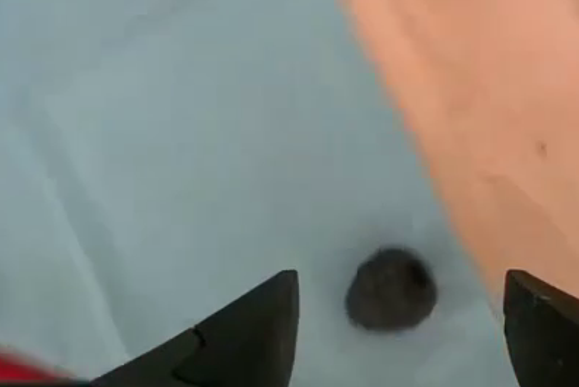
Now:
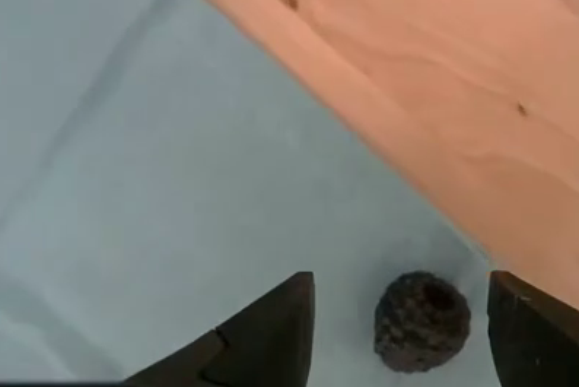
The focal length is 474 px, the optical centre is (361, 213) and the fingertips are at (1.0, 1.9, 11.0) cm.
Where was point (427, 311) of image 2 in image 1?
[406, 284]
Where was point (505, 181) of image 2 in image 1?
[506, 203]
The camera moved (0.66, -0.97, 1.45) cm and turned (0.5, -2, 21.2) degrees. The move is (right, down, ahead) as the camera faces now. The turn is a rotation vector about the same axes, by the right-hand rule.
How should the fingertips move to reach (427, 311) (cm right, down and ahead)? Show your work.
Match in image 1: (406, 284)
Lens distortion: small
Corrected for the turn = (406, 284) rotated by (-0.5, 2, -21.2) degrees = (446, 264)
Shift in y = 264 - 311 = -47 px
Pixels from centre = 264 - 213 = 51 px
Depth = (focal length * move down - pixels from centre * move ahead) / shift = (474 * (-0.97) - 51 * 1.45) / (-47) = (-459.78 - 73.95) / (-47) = -533.73 / (-47) = 11.4 cm
Right of the camera = (x - centre x) * depth / focal length = (427 - 361) * 11.4 / 474 = 1.6 cm
Down from the camera = (y - centre y) * depth / focal length = (311 - 213) * 11.4 / 474 = 2.4 cm
From the fingertips = (right, down, depth) - fingertips = (1.6, 2.4, 11.4) - (1.0, 1.9, 11.0) = (0.6, 0.5, 0.4) cm
Between the fingers? yes
